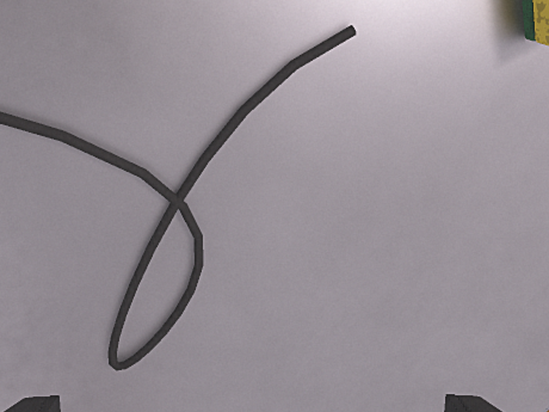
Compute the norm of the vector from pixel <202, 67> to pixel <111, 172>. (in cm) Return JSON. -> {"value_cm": 6.0}
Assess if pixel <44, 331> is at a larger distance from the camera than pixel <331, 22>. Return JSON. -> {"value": true}
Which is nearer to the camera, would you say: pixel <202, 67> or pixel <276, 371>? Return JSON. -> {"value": "pixel <202, 67>"}
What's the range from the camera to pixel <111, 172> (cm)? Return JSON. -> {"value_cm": 20.9}
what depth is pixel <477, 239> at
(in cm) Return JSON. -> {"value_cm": 30.8}
